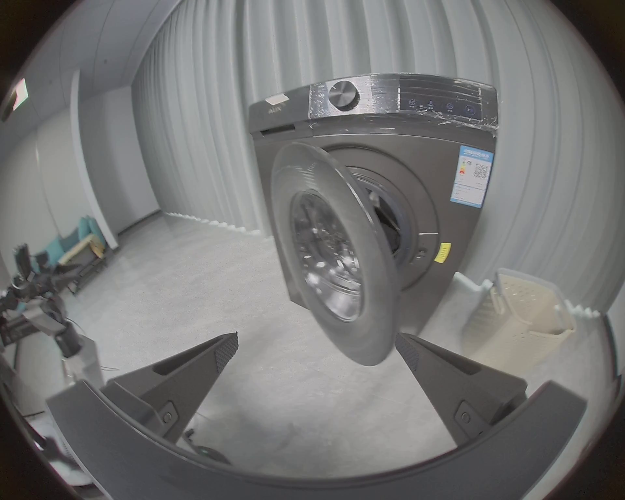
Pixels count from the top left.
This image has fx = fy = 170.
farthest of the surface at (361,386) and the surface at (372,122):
the surface at (361,386)
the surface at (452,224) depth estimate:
29.0 cm
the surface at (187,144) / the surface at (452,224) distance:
213.6 cm
